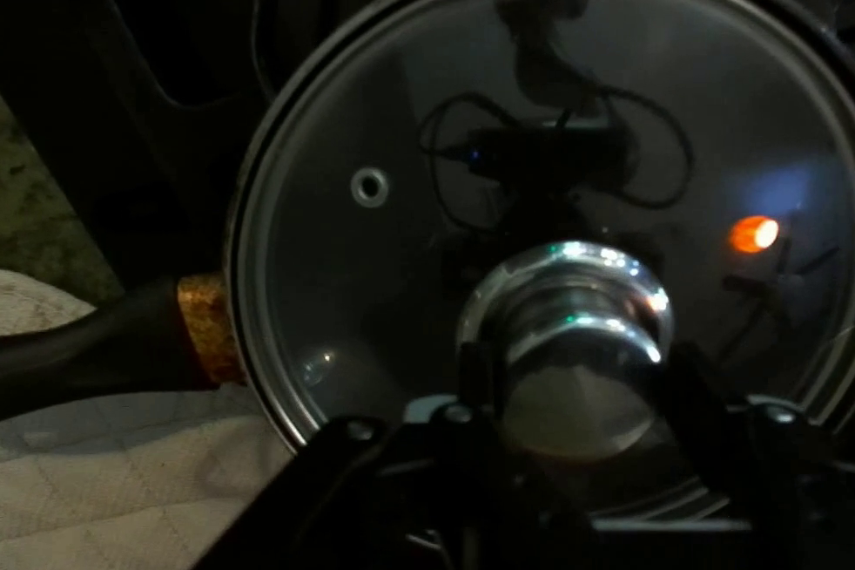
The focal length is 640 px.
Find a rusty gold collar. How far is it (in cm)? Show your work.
Pixel: (205, 327)
Endpoints: (196, 275), (220, 382)
Apparent span = sqrt((220 - 196)^2 + (382 - 275)^2) = 110 px
Real span: about 3.5 cm
Distance = focal length * real span / apparent span = 640 * 3.5 / 110 = 20.4 cm
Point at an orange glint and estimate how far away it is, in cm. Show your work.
Pixel: (756, 234)
Endpoints: (730, 235), (779, 235)
Apparent span = 779 - 730 = 49 px
Real span: about 1.4 cm
Distance = focal length * real span / apparent span = 640 * 1.4 / 49 = 18.3 cm
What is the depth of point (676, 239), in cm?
18.5
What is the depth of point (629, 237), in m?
0.18
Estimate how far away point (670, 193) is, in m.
0.18
